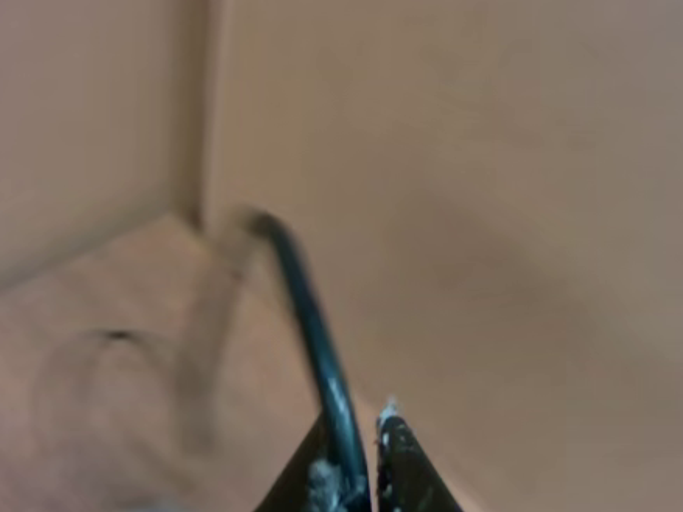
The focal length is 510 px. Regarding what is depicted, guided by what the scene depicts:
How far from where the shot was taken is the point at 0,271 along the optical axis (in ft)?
1.680

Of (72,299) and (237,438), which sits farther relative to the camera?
(72,299)

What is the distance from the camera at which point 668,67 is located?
0.705 feet

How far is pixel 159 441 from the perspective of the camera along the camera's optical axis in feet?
1.463

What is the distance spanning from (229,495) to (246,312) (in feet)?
0.608

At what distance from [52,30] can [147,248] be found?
9.76 inches

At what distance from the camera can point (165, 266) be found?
0.562 meters

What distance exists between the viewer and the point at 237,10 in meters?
0.389

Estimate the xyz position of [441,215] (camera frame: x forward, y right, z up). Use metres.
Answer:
(0.344, 0.068, 0.028)

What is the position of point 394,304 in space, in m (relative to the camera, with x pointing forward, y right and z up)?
(0.421, 0.045, -0.040)

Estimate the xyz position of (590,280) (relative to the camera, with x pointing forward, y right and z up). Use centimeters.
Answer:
(29.0, 14.7, -1.5)

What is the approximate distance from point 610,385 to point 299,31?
1.033 feet

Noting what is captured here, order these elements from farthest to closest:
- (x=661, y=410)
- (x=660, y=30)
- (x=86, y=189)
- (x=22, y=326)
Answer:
(x=86, y=189), (x=22, y=326), (x=661, y=410), (x=660, y=30)

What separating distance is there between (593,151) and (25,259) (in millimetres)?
527

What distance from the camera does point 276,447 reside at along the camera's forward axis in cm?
46.3

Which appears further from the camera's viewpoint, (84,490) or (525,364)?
(84,490)

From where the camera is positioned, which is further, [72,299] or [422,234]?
[72,299]

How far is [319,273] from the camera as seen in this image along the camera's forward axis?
1.552 ft

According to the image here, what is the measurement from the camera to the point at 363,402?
0.507m

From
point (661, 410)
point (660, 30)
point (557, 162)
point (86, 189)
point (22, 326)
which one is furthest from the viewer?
point (86, 189)

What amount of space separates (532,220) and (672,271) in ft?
0.258

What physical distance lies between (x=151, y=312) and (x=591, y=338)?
0.411 meters

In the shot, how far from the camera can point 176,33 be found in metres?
0.460
